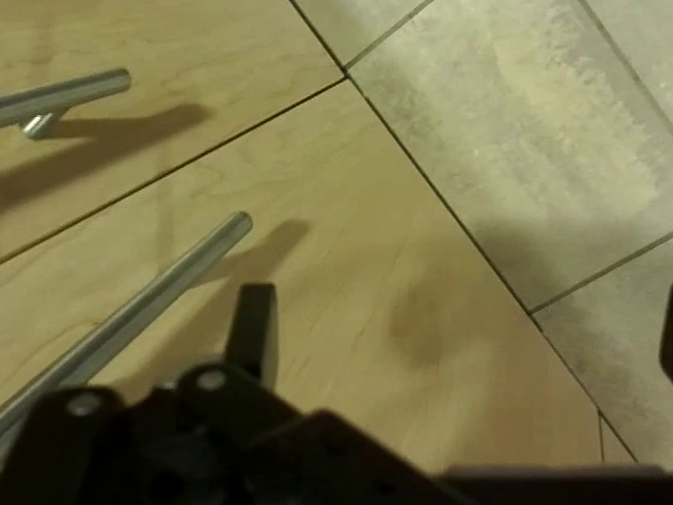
What's the distance to the spot at 499,395 from the camera position? approx. 0.550 m
If you measured straight from the spot at 639,406 to the spot at 609,191 with a ruler, what would you get? approx. 0.262 m
Find the depth of the adjoining door at 353,205. approx. 0.526 m
Please tell me the depth of the spot at 639,406 as seen from the camera. approx. 0.837 m
When you look at this photo, can you tell me which of the two, the spot at 256,146 or the spot at 65,381, is positioned farther away from the camera that took it? the spot at 256,146
